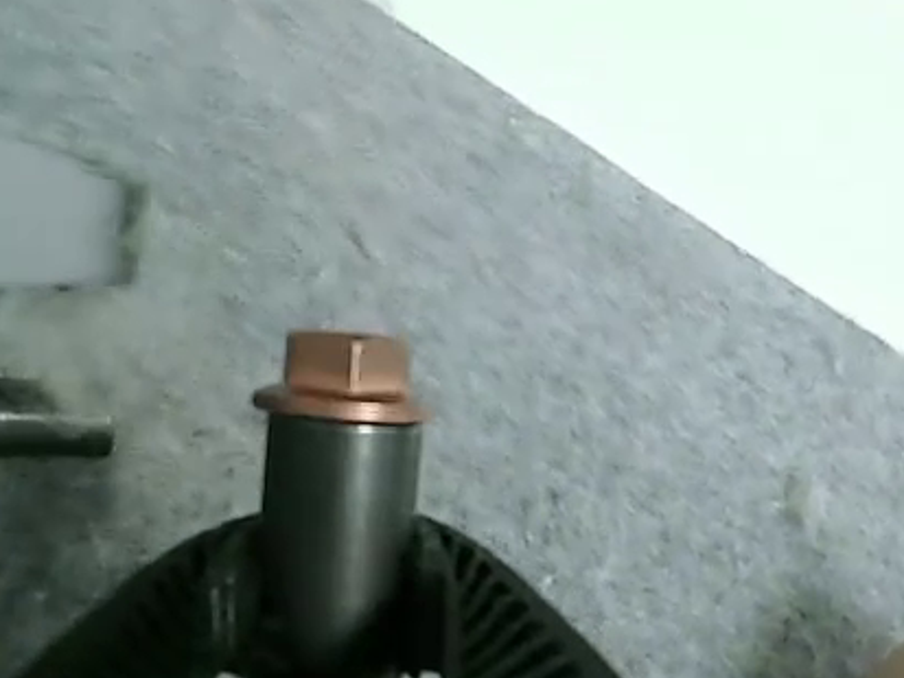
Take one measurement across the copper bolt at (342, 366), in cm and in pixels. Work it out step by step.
True span ≈ 1.0 cm
Edges: (338, 421), (345, 334)
Span in the image = √((345 - 338)² + (421 - 334)²) = 87 px
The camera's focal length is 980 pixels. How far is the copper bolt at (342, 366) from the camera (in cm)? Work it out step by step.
Depth = focal length × true span / span in the image = 980 × 1.0 / 87 = 11.3 cm
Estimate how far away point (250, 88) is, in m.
0.358
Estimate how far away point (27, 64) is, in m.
0.312
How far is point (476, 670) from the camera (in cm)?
9.5
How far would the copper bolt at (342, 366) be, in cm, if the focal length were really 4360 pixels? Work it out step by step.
Depth = focal length × true span / span in the image = 4360 × 1.0 / 87 = 50.1 cm
